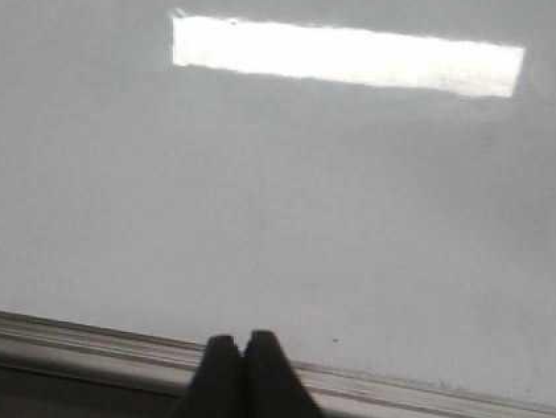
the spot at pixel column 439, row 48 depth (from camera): 0.31 m
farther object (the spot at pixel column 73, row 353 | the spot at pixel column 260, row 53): the spot at pixel column 260, row 53
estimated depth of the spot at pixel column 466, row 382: 0.27 m
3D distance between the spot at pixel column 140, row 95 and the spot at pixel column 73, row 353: 0.12 m
